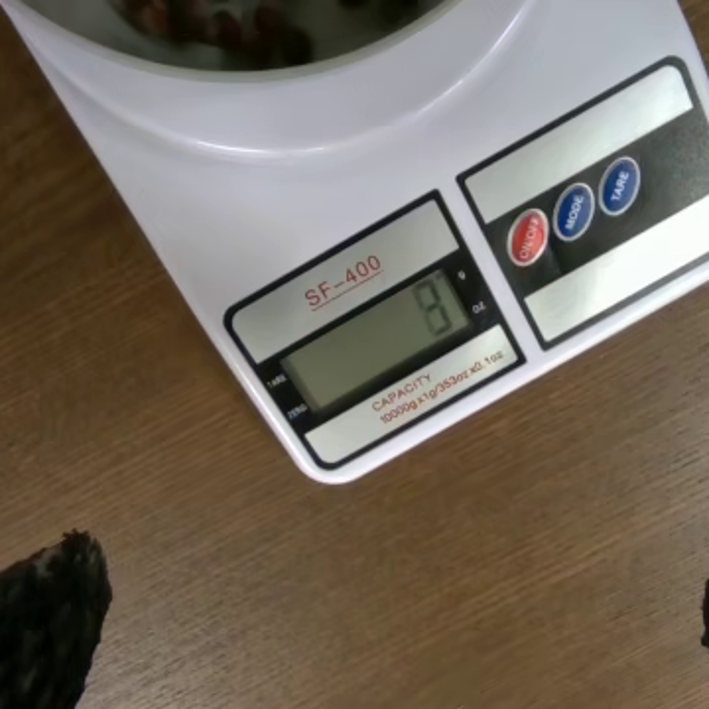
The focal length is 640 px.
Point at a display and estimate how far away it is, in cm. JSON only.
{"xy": [420, 316], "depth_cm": 18.0}
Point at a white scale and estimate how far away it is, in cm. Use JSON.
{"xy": [428, 205], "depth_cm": 17.2}
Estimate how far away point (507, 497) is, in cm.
21.0
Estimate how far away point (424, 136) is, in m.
0.167
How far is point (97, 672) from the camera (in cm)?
21.1
